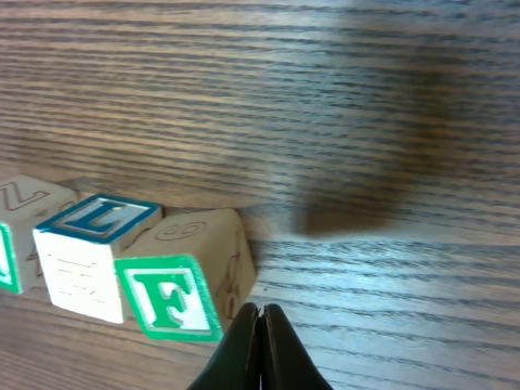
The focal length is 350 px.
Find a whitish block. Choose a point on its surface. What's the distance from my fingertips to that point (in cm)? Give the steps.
Where the fingertips would meet: pixel (258, 322), depth ≈ 9.5 cm
Whitish block: pixel (87, 234), depth ≈ 10.8 cm
Forward = object depth − fingertip depth = 10.8 − 9.5 = 1.3 cm
Right of the fingertips ≈ -5.3 cm
Down from the fingertips ≈ -2.2 cm
Straight-line distance = √(forward² + right² + down²) = √(1.3² + (-5.3)² + (-2.2)²) = 5.9 cm
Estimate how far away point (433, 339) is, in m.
0.115
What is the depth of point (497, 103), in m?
0.084
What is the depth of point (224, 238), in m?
0.109
